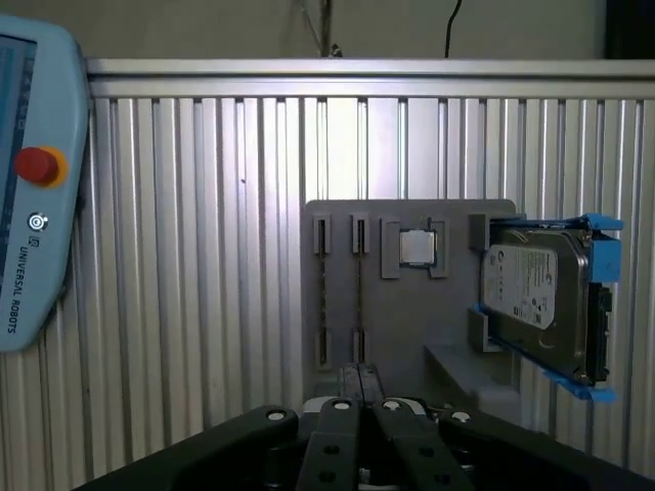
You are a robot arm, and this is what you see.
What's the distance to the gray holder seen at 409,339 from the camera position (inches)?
Looks like 15.7 in.
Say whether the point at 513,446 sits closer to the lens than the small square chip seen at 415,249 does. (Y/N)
Y.
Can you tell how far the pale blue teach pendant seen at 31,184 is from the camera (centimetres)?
Roughly 35.4 cm.
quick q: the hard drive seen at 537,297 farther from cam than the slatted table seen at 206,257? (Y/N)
N.
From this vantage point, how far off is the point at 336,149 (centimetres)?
Approximately 39.2 cm.
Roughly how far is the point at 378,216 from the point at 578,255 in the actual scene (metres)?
0.178 m
